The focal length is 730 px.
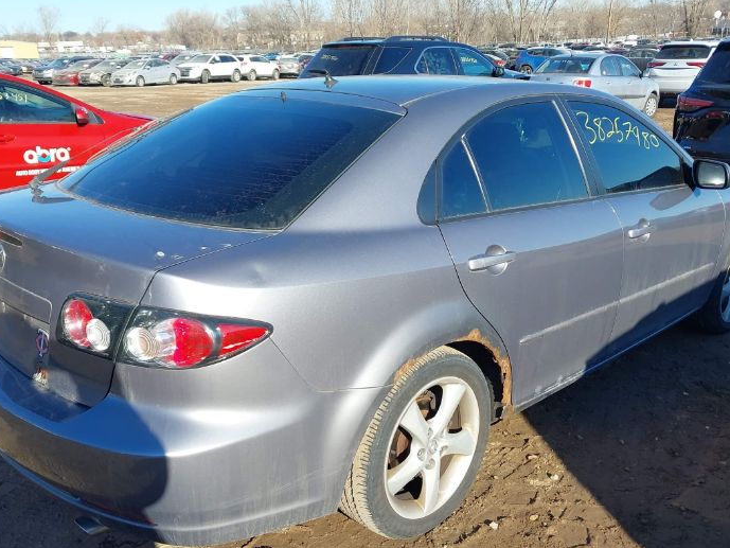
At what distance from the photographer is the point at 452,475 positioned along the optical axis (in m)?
2.82

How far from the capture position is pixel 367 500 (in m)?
2.45

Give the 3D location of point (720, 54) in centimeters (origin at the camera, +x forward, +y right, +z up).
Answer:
(753, 358, 221)

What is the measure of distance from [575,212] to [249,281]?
5.52 feet

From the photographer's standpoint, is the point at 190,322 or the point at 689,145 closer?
the point at 190,322

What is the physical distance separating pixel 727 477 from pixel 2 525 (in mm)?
2976

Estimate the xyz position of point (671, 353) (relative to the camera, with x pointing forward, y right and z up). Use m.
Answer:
(4.43, 1.83, -0.48)

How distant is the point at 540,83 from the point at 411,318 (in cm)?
158

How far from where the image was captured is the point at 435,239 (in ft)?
8.47

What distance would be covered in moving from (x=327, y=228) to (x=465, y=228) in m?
0.59

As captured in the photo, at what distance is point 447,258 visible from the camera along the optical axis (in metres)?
2.57

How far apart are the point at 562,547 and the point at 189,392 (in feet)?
5.12

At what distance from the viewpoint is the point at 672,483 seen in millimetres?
3121

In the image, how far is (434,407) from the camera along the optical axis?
9.12 feet

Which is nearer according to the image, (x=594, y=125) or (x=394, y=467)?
(x=394, y=467)

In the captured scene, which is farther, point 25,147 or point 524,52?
point 524,52

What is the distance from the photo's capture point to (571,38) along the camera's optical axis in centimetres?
7752

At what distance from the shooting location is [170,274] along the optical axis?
2.05m

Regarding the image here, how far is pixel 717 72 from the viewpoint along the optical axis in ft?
24.3

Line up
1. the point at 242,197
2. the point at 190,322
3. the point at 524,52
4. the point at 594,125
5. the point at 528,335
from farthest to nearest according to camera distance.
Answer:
the point at 524,52 → the point at 594,125 → the point at 528,335 → the point at 242,197 → the point at 190,322

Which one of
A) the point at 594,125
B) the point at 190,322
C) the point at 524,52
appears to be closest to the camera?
the point at 190,322

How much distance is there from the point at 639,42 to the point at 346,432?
6015cm

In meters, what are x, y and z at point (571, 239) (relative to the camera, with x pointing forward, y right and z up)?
(3.09, 0.86, 0.15)
